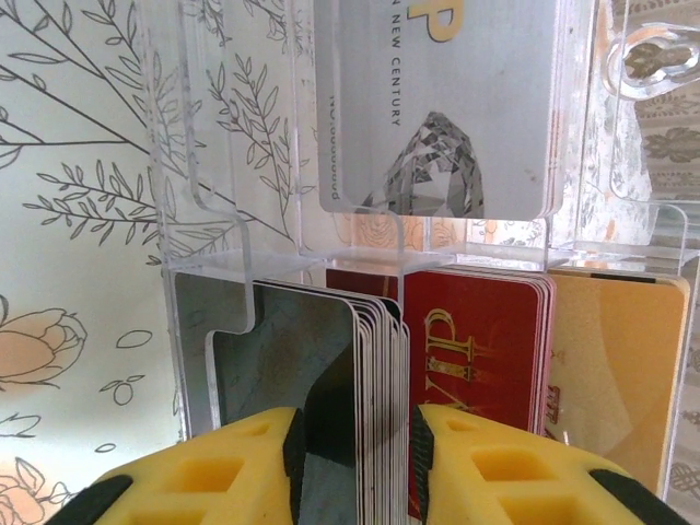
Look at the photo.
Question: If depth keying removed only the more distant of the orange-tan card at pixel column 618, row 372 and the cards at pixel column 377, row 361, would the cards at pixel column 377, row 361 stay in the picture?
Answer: Yes

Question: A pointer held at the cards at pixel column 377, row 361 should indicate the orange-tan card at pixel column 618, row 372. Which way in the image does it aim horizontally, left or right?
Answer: Right

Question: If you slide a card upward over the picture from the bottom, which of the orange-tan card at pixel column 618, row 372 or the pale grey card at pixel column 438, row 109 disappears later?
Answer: The pale grey card

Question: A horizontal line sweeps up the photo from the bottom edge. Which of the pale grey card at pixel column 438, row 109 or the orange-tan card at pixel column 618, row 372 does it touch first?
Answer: The orange-tan card

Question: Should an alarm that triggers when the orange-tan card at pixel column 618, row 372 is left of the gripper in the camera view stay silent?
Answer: Yes

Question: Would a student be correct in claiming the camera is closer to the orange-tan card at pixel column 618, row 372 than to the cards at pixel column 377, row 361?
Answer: No

